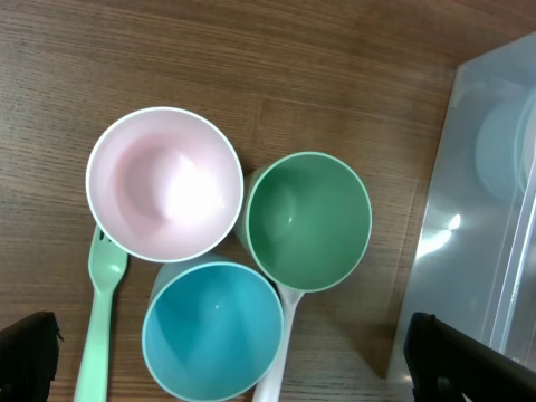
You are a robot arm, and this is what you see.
How far does the hand need to go straight ahead to be even with the pink cup @ (x=164, y=176) (meters)? around 0.166 m
Left or right of the gripper: the teal fork @ (x=107, y=256)? left
Relative to my gripper, is the pink cup @ (x=164, y=176) on the left or the right? left
